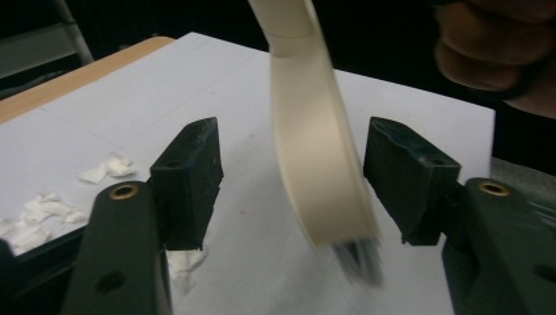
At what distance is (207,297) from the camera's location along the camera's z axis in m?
0.193

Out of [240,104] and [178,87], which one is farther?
[178,87]

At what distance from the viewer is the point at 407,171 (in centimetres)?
8.5

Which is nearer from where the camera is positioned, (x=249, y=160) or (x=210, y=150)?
(x=210, y=150)

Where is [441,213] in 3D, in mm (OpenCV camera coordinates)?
(46, 16, 80)

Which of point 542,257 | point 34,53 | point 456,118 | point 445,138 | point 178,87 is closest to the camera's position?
point 542,257

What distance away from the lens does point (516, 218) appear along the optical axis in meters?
0.064

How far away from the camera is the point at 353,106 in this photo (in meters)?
0.365

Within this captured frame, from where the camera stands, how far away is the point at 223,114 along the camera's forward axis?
347mm

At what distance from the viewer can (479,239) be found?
63 millimetres

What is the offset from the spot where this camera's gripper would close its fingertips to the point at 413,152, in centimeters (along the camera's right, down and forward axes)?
(3.5, 0.3, -2.4)

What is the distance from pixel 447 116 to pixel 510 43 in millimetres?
263

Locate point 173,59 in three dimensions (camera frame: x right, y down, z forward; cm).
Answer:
(-16.7, -15.7, 45.3)

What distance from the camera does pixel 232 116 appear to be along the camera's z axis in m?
0.344

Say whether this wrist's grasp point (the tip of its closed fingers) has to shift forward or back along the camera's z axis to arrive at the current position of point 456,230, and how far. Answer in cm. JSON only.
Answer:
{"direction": "back", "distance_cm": 3.3}

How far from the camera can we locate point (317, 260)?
0.213 meters

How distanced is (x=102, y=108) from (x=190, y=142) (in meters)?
0.331

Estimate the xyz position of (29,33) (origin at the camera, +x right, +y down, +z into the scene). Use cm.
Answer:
(-115.6, -57.8, 131.5)

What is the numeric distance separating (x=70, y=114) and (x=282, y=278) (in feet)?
1.066

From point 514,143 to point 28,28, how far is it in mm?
2130

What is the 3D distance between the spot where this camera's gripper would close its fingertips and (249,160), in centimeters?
18.5

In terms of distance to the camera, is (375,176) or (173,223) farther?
(375,176)

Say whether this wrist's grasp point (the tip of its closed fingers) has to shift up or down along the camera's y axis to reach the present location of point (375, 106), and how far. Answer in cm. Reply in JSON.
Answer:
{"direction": "up", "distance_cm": 6.1}

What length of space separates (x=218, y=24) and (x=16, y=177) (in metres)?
1.113

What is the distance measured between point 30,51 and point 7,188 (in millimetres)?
1521

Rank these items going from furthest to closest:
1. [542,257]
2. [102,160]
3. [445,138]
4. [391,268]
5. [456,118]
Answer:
1. [456,118]
2. [445,138]
3. [102,160]
4. [391,268]
5. [542,257]

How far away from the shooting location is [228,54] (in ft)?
1.538
